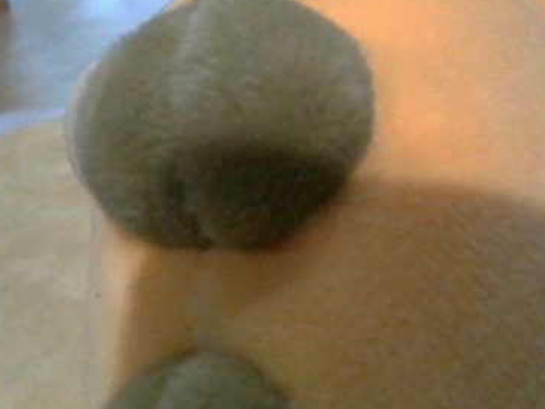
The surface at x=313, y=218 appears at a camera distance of 2.9 in.
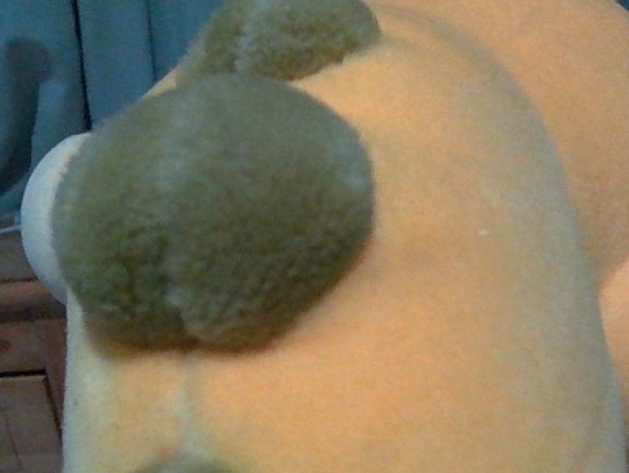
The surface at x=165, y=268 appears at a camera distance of 2.6 in.
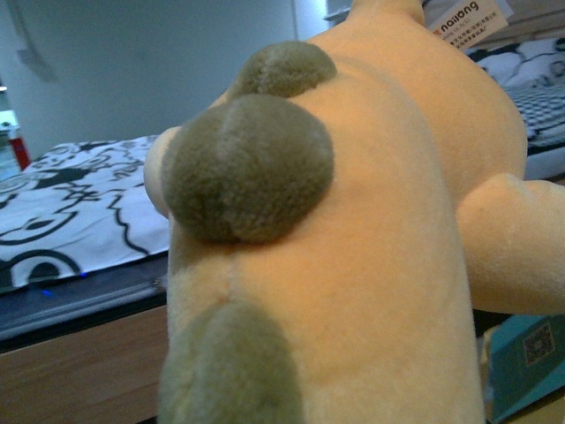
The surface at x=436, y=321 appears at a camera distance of 3.1 in.
